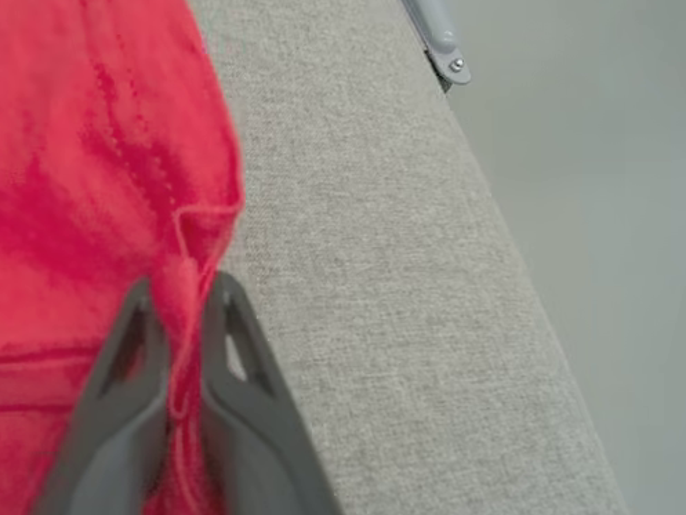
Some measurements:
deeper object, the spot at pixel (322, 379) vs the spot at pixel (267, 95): The spot at pixel (267, 95).
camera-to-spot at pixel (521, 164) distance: 0.859 m.
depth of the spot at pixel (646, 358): 0.780 m.
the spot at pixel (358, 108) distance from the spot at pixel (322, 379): 0.105 m.
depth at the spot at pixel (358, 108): 0.244 m.
